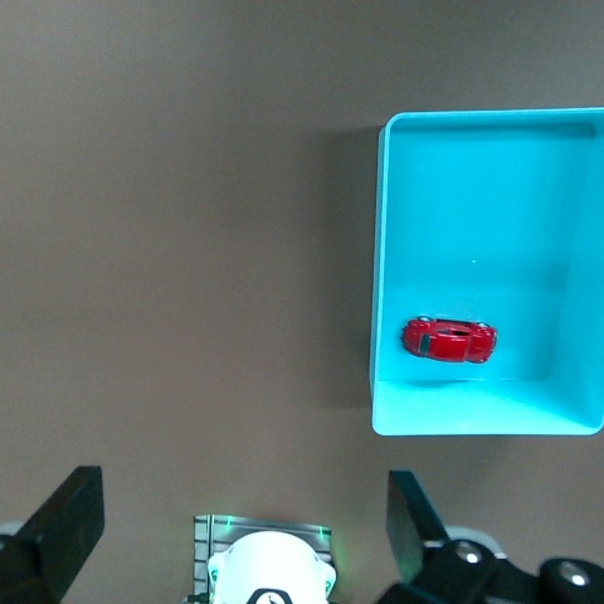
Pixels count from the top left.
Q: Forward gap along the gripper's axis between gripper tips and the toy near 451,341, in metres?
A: 0.375 m
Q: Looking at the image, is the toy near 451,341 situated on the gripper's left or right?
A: right
